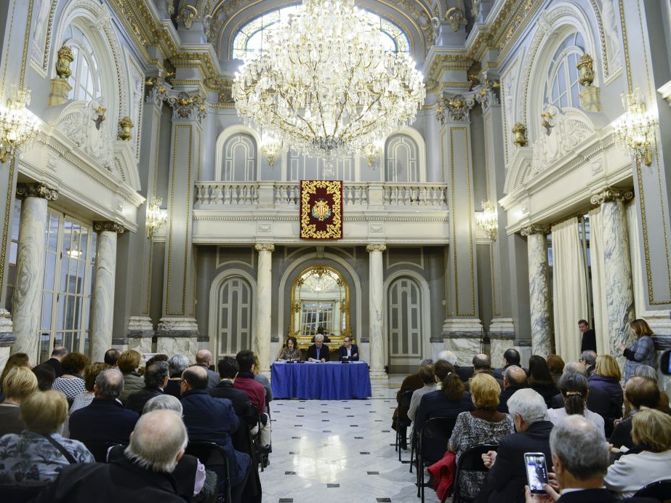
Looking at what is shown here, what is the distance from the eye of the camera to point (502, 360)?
38.8ft

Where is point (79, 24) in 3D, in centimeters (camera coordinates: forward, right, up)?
(942, -465, 413)

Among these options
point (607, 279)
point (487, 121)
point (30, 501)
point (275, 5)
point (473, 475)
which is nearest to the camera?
point (30, 501)

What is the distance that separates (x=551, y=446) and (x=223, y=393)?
10.1ft

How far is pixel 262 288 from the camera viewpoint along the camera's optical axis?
518 inches

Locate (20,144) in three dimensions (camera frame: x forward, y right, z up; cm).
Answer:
(643, -391, 133)

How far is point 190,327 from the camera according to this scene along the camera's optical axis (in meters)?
12.5

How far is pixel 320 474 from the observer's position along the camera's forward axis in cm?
543

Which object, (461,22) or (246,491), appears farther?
(461,22)

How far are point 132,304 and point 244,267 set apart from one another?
12.1 feet

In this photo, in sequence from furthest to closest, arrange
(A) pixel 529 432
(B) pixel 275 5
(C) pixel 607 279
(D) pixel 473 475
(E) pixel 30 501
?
(B) pixel 275 5 → (C) pixel 607 279 → (D) pixel 473 475 → (A) pixel 529 432 → (E) pixel 30 501

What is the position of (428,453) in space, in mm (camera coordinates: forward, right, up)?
(4627, 819, -1778)

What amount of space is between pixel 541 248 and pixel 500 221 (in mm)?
1599

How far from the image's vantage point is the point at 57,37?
8379mm

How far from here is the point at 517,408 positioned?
9.84 ft

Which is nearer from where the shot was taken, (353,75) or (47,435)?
(47,435)

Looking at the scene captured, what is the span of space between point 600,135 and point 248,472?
23.5ft

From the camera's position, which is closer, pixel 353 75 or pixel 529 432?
pixel 529 432

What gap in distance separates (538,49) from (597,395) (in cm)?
826

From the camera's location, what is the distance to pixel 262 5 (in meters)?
16.1

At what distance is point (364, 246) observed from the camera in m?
14.5

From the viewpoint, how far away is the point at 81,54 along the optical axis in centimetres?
952

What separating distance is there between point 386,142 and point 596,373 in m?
11.2
